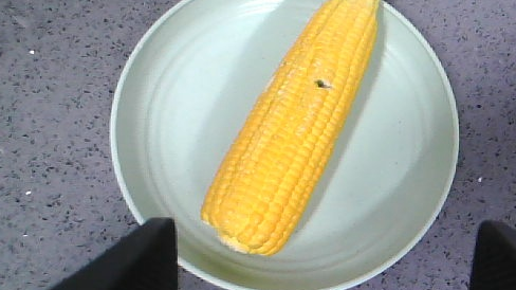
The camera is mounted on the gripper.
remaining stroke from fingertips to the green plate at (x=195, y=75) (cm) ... 18.8
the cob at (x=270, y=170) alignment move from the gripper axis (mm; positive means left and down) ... 28, 40
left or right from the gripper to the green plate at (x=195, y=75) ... left
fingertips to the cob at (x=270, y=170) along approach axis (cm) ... 12.2
